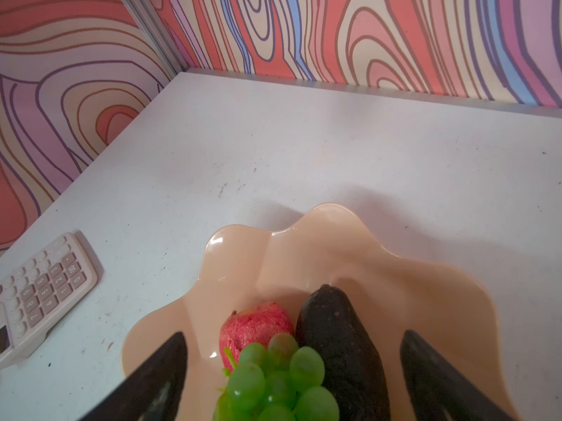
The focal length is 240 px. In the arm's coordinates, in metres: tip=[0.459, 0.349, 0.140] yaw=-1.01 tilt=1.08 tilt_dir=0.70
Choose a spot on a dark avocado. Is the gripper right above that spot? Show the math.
Dark avocado: at (339, 350)
Where the gripper would land: (310, 352)
Offset right in the picture ≈ 0.014 m
Offset up in the picture ≈ 0.002 m
Picture right, in the arm's axes = (cos(yaw), sin(yaw)) = (cos(-1.01), sin(-1.01)) = (0.532, -0.847)
Picture up, in the arm's axes = (-sin(yaw), cos(yaw)) = (0.847, 0.532)
Move = offset right × picture right + offset up × picture up = 0.014 × (0.532, -0.847) + 0.002 × (0.847, 0.532) = (0.009, -0.011) m
Target = tip + move = (0.459, 0.349) + (0.009, -0.011) = (0.468, 0.338) m
Distance to move = √(0.009² + (-0.011)²) = 0.014 m
Lined up (within 0.02 m)? 0.014 < 0.02, so yes
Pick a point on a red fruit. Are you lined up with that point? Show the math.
Red fruit: at (254, 328)
Where the gripper would land: (310, 352)
Offset right in the picture ≈ -0.042 m
Offset up in the picture ≈ 0.016 m
Picture right, in the arm's axes = (cos(yaw), sin(yaw)) = (cos(-1.01), sin(-1.01)) = (0.532, -0.847)
Picture up, in the arm's axes = (-sin(yaw), cos(yaw)) = (0.847, 0.532)
Move = offset right × picture right + offset up × picture up = -0.042 × (0.532, -0.847) + 0.016 × (0.847, 0.532) = (-0.009, 0.044) m
Target = tip + move = (0.459, 0.349) + (-0.009, 0.044) = (0.450, 0.393) m
Distance to move = √((-0.009)² + 0.044²) = 0.045 m
Lined up (within 0.02 m)? 0.045 ≥ 0.02, so no
